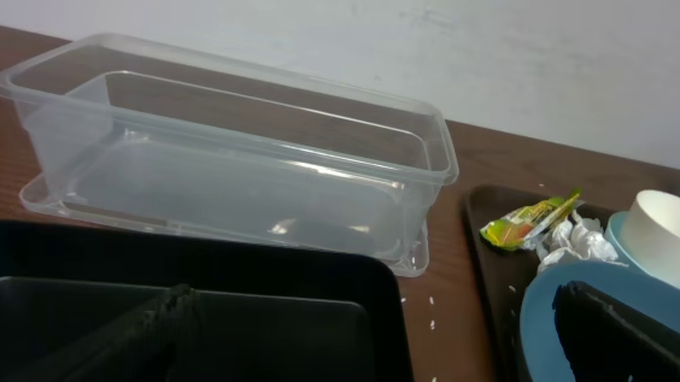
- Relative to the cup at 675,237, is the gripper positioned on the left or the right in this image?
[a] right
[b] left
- b
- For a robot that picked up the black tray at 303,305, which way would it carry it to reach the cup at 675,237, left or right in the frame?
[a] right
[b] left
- a
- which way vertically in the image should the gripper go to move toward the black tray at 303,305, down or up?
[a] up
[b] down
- b
